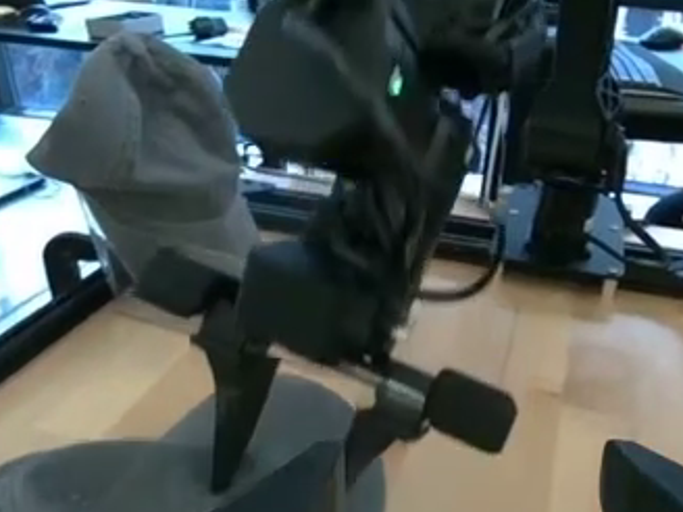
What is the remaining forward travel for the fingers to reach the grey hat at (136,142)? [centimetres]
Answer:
39.9
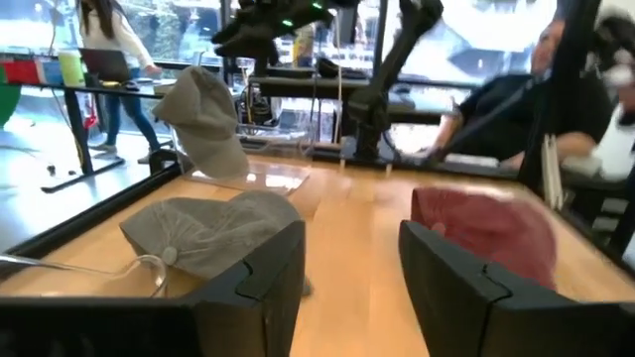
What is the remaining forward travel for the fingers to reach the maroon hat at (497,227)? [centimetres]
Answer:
25.5
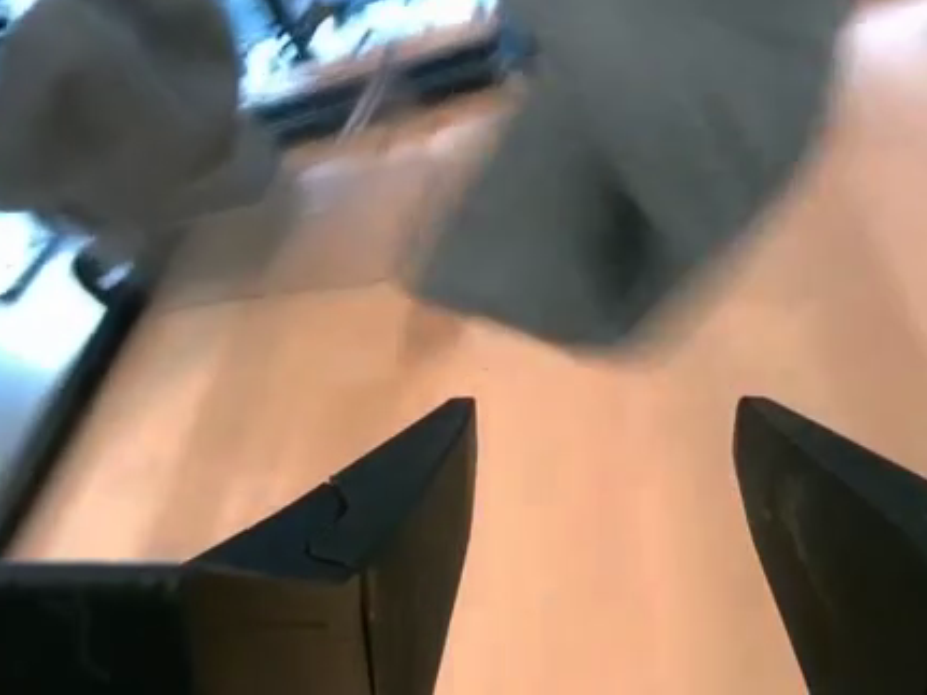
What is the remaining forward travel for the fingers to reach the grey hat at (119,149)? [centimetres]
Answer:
35.1
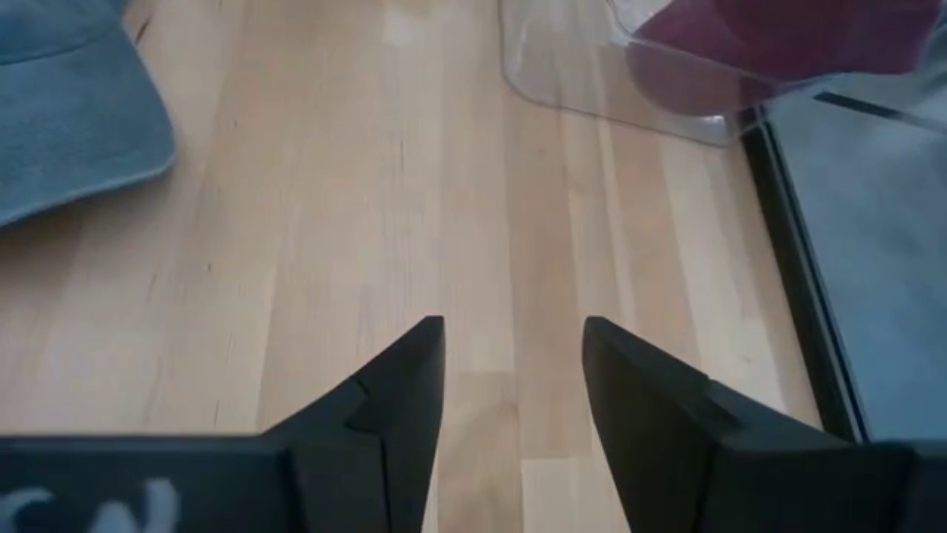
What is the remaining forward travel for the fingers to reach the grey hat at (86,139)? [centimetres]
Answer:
13.2
